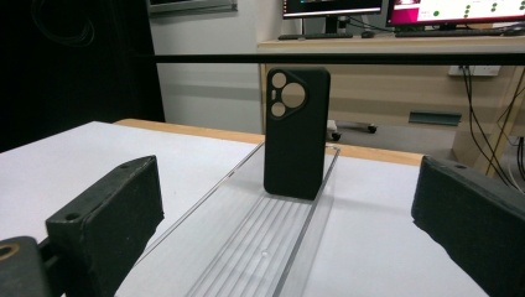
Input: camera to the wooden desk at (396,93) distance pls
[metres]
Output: 1.338
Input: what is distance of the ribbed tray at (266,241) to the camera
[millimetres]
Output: 285
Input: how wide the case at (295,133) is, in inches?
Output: 2.9
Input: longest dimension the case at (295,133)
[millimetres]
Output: 162
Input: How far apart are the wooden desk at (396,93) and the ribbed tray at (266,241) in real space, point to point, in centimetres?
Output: 130.2
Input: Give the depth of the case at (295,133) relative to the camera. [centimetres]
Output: 33.0
